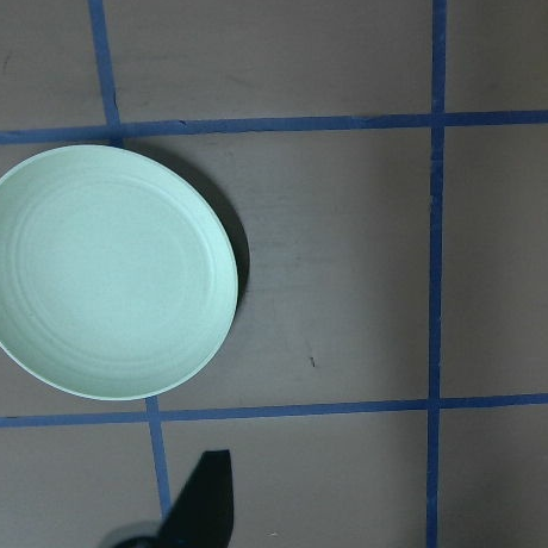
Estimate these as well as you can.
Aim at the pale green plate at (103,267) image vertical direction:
up
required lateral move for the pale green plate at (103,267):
left
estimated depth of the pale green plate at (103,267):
430 mm
